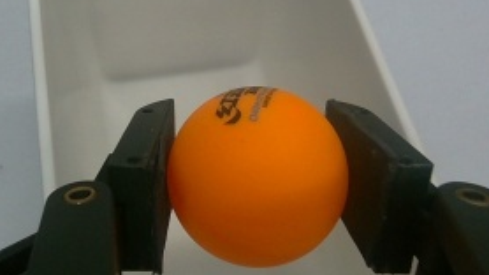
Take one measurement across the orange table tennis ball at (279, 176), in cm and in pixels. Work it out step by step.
True size ≈ 4.0 cm
Endpoints: (167, 176), (347, 176)
Size in pixels = 347 - 167 = 180 px
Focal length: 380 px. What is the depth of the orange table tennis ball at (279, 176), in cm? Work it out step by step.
Depth = focal length × true size / size in pixels = 380 × 4.0 / 180 = 8.4 cm
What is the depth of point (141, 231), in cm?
7.9
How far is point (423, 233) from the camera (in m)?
0.075
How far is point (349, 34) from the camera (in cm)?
12.1
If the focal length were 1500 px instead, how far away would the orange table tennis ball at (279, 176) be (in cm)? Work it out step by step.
Depth = focal length × true size / size in pixels = 1500 × 4.0 / 180 = 33.3 cm
